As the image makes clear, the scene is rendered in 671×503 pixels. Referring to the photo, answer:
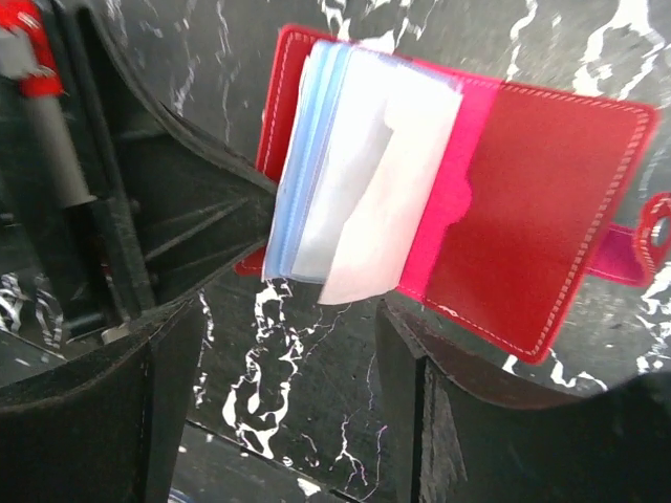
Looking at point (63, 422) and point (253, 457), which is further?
point (253, 457)

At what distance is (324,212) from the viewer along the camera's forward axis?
0.177m

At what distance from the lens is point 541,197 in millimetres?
177

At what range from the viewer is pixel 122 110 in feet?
0.393

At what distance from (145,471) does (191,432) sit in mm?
231

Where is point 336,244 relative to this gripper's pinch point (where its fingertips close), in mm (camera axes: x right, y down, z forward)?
(16, -22, 33)

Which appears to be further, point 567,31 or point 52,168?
point 567,31

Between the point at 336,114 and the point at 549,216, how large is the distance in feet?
0.293

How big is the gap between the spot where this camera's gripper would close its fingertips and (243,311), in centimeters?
12.1

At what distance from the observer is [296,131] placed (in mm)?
170

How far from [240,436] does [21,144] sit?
0.237m

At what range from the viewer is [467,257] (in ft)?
0.640

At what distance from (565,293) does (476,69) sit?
0.329 feet

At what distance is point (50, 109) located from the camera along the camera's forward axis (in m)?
0.100

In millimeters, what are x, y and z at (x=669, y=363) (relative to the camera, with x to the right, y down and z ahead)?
(144, 48, 203)

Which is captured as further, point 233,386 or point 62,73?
point 233,386

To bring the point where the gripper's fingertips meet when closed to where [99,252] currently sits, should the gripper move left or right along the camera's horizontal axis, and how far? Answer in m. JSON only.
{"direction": "left", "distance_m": 0.054}

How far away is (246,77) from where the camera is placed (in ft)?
0.752

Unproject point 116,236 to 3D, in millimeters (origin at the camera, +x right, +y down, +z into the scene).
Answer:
(-63, -4, 128)

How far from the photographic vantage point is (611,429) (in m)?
0.039

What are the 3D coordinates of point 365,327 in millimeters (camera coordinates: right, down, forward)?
(15, 40, 242)

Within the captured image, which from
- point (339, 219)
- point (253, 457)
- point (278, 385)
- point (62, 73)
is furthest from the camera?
point (253, 457)

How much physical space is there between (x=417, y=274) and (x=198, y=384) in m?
0.165

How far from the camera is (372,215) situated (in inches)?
7.14

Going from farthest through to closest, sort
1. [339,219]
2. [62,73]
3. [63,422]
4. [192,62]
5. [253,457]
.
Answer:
[253,457] → [192,62] → [339,219] → [62,73] → [63,422]

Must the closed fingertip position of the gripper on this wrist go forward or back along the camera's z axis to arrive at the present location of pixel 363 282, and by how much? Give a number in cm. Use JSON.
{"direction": "forward", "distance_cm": 4.2}

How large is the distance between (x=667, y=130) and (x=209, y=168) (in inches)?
6.94
